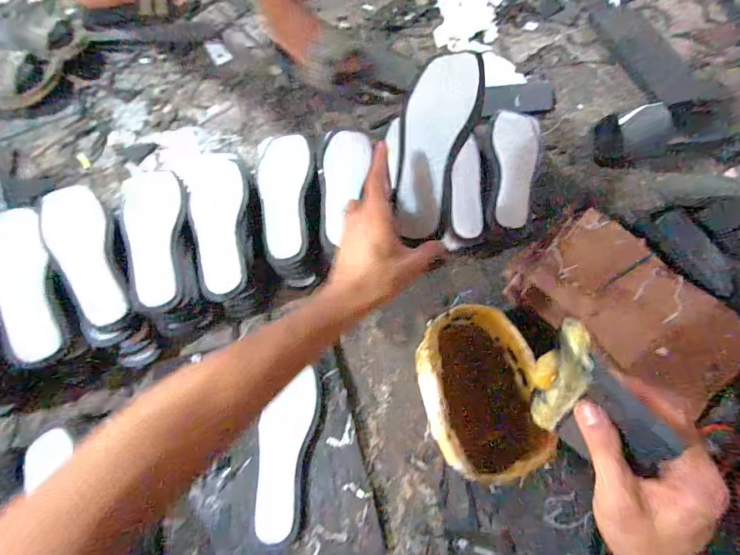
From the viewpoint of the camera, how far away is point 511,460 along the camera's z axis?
0.53 metres

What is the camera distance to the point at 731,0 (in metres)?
1.01

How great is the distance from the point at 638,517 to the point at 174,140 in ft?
2.83

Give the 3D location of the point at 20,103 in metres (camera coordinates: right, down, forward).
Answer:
(-0.684, -0.341, 0.755)

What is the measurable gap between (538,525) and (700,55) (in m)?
1.04

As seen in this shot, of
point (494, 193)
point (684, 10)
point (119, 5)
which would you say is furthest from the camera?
point (684, 10)

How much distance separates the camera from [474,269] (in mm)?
617

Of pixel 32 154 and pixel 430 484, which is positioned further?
pixel 32 154

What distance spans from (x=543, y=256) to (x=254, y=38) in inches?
30.77

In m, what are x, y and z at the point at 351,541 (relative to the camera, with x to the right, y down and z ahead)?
(-0.024, 0.341, 0.497)

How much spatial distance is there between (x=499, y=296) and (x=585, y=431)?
0.34 meters

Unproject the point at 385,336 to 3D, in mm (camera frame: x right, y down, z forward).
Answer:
(24, 94, 618)

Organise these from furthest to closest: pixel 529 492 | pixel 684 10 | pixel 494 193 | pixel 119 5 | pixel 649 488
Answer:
pixel 684 10 → pixel 119 5 → pixel 494 193 → pixel 529 492 → pixel 649 488

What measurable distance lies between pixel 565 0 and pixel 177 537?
1.32 m

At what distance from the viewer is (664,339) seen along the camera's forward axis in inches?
20.15

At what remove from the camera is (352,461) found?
531mm

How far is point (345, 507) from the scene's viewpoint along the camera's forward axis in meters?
0.51

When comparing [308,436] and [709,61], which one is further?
[709,61]

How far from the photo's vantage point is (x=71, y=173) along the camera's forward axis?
0.71 m

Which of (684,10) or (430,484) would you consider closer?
(430,484)

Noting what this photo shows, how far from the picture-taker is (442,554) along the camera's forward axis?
500 millimetres

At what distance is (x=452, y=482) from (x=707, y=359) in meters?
0.36

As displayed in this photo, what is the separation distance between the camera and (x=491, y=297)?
60.3cm
